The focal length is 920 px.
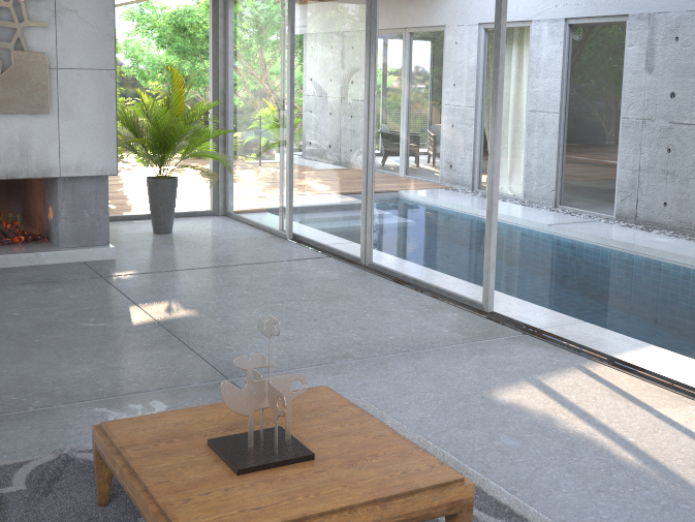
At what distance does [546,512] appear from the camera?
12.2 feet

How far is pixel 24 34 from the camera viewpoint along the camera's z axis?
7694 mm

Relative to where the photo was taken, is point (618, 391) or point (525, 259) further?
point (525, 259)

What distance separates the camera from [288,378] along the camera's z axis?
134 inches

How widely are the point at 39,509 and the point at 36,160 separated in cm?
488

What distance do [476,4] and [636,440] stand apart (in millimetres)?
3494

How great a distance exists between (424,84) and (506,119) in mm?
5986

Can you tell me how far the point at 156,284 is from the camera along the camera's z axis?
7472mm

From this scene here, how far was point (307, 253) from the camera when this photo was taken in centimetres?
885

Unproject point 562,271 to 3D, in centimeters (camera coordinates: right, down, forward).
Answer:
(202, 10, 858)

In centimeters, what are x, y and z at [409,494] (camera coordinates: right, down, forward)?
(21, 78, 311)

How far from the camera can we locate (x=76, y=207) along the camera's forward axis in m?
8.31

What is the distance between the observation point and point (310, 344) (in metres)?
5.92

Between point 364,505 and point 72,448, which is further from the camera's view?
point 72,448

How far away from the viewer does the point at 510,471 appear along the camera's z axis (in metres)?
4.09

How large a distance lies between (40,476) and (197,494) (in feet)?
4.01

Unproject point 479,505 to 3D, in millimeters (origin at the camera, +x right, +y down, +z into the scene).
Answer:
(536, 989, 3751)

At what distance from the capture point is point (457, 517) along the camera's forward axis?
3213mm

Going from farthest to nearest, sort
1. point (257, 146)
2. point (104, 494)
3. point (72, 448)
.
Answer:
1. point (257, 146)
2. point (72, 448)
3. point (104, 494)

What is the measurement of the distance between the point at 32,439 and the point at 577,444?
2572mm

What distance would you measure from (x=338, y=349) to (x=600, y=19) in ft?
23.4

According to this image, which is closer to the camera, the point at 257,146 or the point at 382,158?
the point at 382,158

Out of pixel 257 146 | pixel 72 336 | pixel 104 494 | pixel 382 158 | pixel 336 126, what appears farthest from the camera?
pixel 257 146
